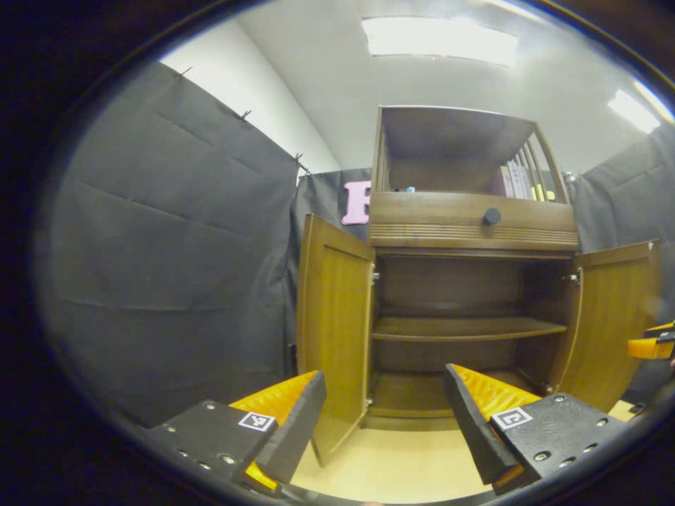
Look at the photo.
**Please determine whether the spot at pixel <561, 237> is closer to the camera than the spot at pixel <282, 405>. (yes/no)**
No.

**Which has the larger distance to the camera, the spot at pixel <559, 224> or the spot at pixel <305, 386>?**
spot at pixel <559, 224>

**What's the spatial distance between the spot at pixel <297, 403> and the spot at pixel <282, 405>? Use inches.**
0.3

